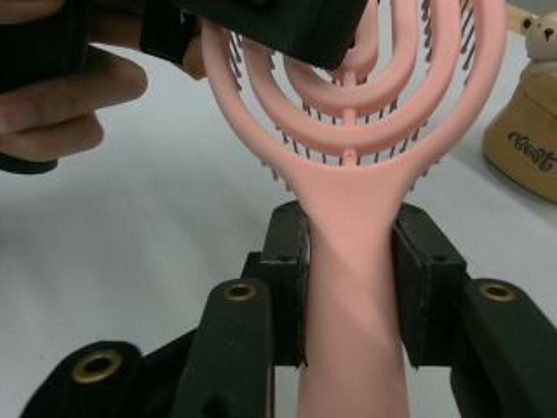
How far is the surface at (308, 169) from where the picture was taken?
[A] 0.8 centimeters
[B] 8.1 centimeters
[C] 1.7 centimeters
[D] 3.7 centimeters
B

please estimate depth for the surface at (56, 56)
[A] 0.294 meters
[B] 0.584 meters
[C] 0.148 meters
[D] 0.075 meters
C

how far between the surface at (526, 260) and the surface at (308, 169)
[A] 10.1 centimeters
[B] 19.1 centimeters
B

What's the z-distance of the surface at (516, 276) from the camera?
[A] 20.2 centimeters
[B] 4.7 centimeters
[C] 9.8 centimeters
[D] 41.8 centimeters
A

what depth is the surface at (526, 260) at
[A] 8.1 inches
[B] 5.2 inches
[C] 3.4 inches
A

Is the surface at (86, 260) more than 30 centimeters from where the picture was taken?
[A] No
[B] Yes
A

